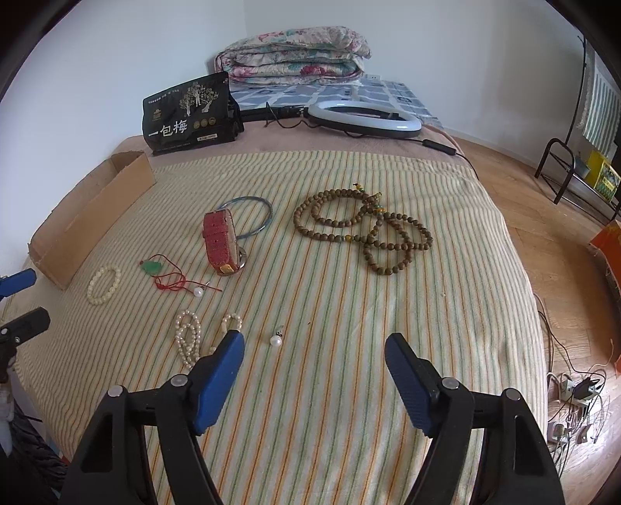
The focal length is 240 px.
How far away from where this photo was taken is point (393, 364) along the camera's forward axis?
0.095 meters

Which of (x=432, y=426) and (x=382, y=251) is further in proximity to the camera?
(x=382, y=251)

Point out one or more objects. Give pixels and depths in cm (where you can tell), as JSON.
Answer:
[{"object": "pearl strand", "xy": [190, 338]}, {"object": "brown bead necklace", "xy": [365, 233]}, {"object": "loose pearl", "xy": [276, 340], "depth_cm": 16.6}]

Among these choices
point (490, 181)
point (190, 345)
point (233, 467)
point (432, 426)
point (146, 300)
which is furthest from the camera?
point (490, 181)

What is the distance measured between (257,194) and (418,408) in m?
0.273

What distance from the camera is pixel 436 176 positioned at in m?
0.294

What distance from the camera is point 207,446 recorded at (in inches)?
4.73

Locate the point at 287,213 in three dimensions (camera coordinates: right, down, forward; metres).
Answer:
(-0.028, -0.061, 0.256)

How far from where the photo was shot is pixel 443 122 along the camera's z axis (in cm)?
124.2

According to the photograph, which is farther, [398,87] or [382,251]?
[398,87]

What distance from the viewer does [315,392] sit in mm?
147

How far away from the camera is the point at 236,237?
0.765ft

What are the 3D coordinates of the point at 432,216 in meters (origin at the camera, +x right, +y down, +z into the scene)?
(0.138, -0.060, 0.244)

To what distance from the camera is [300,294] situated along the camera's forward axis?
19.4 centimetres

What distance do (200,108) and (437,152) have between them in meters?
0.474

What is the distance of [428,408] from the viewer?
0.201 feet

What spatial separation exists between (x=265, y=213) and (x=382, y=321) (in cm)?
16.7

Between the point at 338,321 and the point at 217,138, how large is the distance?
17.12 inches
